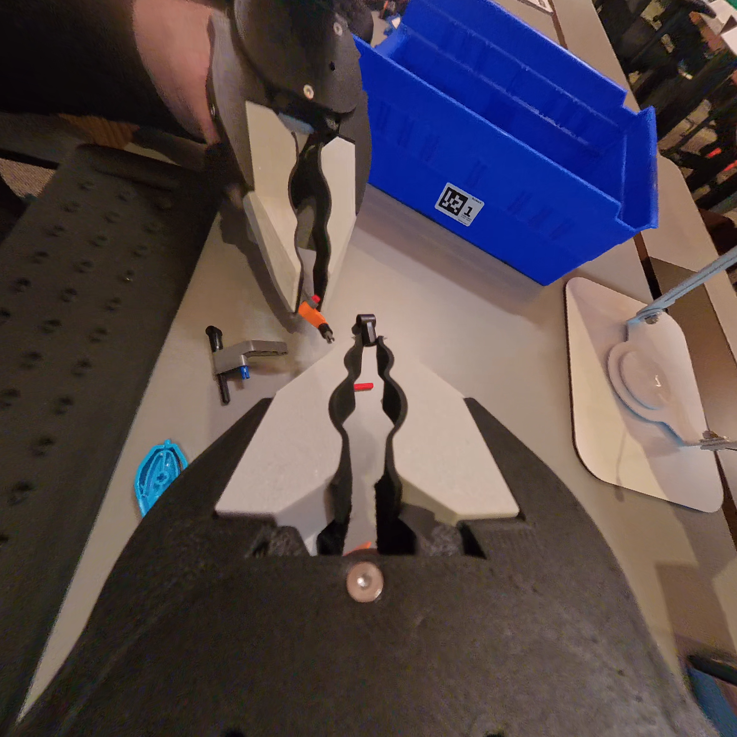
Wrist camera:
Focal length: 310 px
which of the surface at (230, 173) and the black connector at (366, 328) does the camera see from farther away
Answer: the surface at (230, 173)
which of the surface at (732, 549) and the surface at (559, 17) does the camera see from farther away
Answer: the surface at (559, 17)
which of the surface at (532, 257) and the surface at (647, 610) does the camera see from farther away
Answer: the surface at (532, 257)
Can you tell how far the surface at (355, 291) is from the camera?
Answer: ~269 millimeters
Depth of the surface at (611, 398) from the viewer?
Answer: ~302 millimeters
